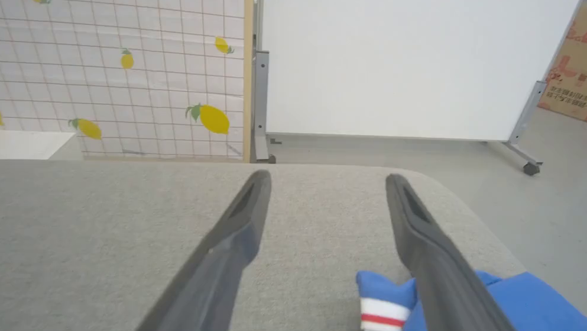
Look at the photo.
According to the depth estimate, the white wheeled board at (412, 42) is 35.9 in from the camera.
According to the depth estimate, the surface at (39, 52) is 26.6 in from the camera.
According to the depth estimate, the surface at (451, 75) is 38.8 in from the camera.
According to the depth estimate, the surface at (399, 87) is 39.1 in from the camera.
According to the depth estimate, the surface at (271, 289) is 9.4 in from the camera.
